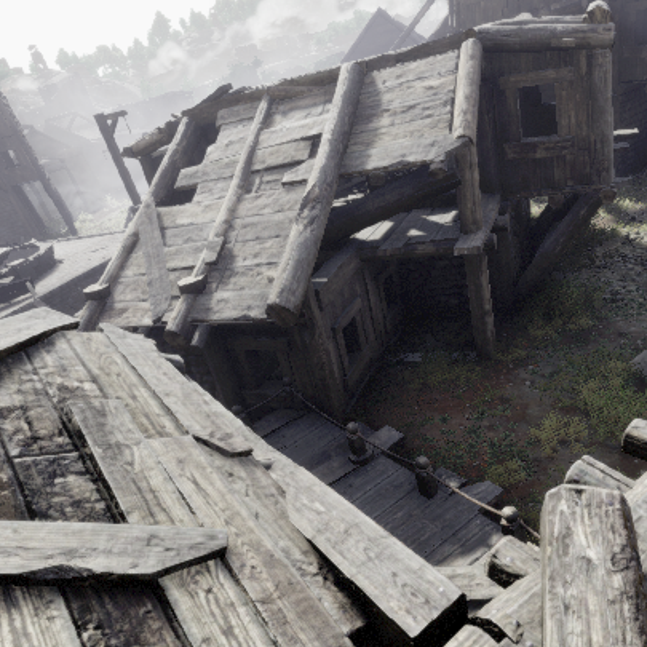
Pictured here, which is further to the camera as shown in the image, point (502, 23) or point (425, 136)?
point (502, 23)

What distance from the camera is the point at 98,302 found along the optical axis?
35.6 ft

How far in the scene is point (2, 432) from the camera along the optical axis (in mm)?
3417

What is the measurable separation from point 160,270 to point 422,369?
569 centimetres

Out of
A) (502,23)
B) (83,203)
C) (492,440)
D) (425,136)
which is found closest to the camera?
(492,440)

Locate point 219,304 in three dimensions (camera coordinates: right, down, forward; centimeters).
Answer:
(-180, -28, 926)

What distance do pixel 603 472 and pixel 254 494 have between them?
247 centimetres

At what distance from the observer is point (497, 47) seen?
1029cm

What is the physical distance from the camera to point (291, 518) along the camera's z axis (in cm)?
338

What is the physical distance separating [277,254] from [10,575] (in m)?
7.51

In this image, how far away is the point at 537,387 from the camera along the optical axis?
30.6ft

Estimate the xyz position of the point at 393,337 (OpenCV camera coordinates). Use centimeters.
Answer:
(176, 40, 1257)

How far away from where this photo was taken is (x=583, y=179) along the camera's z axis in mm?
10703

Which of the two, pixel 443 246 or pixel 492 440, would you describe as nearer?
pixel 492 440

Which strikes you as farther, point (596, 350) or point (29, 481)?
point (596, 350)

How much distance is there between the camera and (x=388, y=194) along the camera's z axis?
9947 millimetres

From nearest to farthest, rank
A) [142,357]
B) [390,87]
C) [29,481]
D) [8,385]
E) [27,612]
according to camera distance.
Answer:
[27,612] → [29,481] → [8,385] → [142,357] → [390,87]

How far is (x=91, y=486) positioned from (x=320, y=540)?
1460mm

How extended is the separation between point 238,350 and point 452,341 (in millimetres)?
4765

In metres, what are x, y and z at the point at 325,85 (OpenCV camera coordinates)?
(0.09, -5.01, 11.83)

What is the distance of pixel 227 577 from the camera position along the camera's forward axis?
2703 millimetres

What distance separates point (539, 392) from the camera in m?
9.34

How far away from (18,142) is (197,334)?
33.4 m
